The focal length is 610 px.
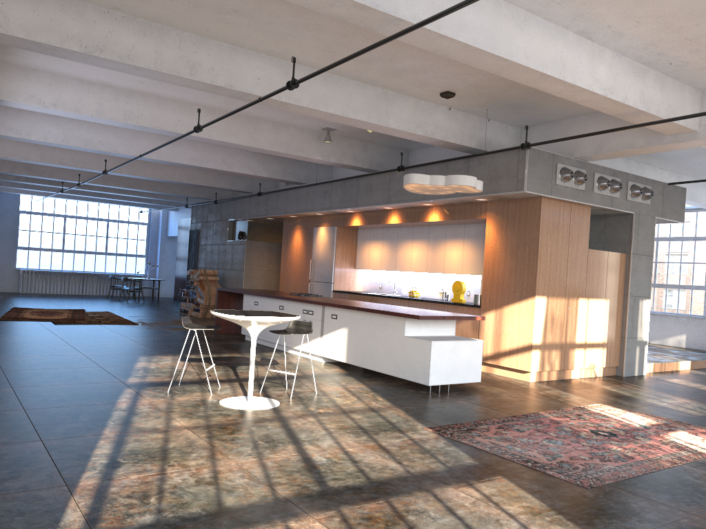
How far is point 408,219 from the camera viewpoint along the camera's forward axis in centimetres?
1134

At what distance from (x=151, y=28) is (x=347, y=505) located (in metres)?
5.38

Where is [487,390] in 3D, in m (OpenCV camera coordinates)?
(1.42, 1.48, 7.99)

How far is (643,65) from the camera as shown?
686 cm

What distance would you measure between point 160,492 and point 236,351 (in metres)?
6.56

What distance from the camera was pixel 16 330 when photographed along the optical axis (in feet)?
36.7

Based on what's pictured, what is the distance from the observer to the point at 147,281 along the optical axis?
81.8ft

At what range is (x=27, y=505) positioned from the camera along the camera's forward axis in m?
3.44

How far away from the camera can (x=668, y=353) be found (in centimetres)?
1297

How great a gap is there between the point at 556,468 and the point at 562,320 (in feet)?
15.7

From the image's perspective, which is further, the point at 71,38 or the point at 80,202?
the point at 80,202

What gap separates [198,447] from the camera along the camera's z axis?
4735 mm

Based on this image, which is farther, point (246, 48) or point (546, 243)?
point (546, 243)

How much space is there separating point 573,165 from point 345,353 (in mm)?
4404

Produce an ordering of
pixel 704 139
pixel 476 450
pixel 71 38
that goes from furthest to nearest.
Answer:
pixel 704 139, pixel 71 38, pixel 476 450

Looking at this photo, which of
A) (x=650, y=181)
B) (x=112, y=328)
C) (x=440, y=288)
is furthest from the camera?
(x=112, y=328)

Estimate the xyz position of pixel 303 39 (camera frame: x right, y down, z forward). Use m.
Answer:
(-0.83, -2.63, 6.73)

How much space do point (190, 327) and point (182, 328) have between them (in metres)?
6.85

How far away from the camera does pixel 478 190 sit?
8.25 meters

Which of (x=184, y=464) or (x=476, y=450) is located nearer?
(x=184, y=464)

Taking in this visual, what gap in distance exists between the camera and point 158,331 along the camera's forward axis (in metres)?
12.5

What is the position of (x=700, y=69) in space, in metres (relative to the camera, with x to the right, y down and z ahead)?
(3.64, -2.35, 6.90)

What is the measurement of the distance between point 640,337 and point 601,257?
67.1 inches
